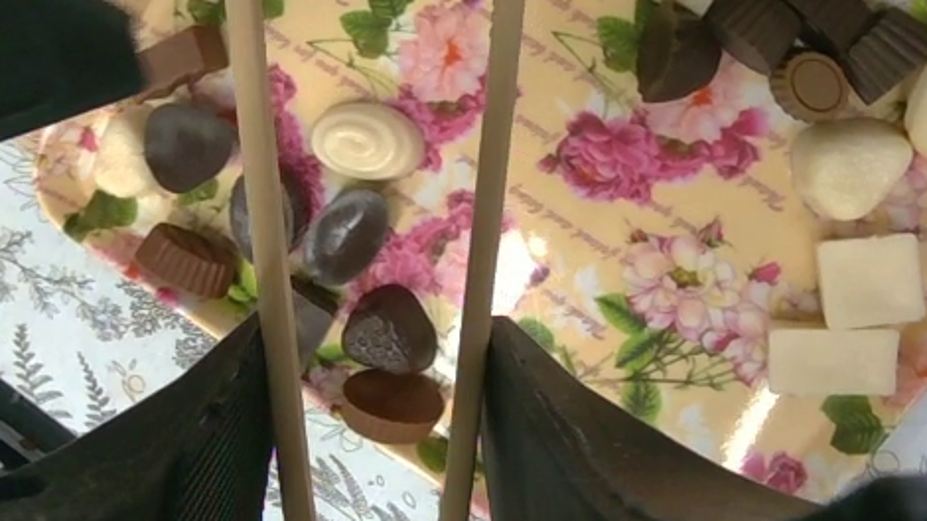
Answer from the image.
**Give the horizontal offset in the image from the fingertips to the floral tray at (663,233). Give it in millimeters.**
Estimate: 91mm right.

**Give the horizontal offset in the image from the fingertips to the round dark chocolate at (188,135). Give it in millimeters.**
Estimate: 67mm left.

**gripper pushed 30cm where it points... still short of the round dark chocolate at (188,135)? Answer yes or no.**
no

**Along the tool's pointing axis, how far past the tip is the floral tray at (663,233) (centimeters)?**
Approximately 9.4cm.

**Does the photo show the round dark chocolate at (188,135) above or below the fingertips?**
In the photo, the round dark chocolate at (188,135) is above the fingertips.

